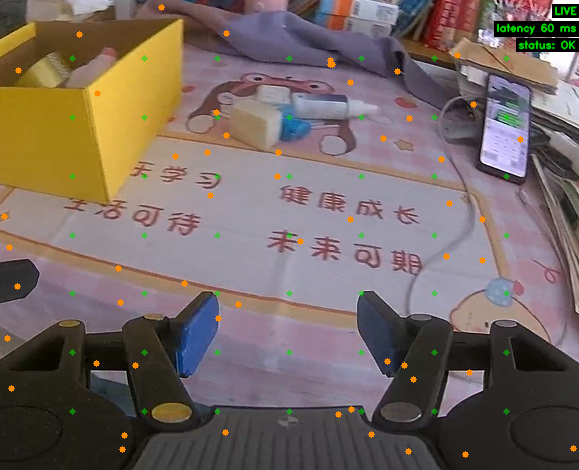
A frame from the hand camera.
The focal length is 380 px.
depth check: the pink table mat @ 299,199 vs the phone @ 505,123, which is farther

the phone

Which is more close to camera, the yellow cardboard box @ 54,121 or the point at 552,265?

the yellow cardboard box @ 54,121

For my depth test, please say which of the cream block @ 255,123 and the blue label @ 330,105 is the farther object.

the blue label

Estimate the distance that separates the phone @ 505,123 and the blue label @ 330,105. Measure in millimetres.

242 millimetres

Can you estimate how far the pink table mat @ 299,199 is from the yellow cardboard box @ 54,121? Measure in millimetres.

232 millimetres

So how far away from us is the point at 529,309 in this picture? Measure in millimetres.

300 millimetres

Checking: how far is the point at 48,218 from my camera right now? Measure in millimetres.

308 millimetres

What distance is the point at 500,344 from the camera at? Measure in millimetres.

77 millimetres

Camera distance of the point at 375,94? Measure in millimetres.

567 millimetres

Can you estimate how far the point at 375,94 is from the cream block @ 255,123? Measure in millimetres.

258 millimetres

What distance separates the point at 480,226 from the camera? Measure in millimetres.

372 millimetres

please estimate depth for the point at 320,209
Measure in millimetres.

361 millimetres

